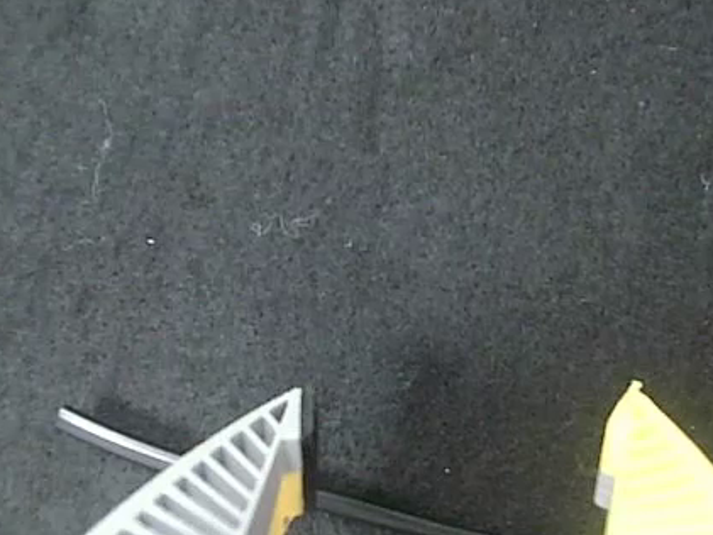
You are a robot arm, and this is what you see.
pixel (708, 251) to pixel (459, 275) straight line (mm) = 48
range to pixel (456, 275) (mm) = 150
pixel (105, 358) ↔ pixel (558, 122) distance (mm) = 100
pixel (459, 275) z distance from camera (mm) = 150
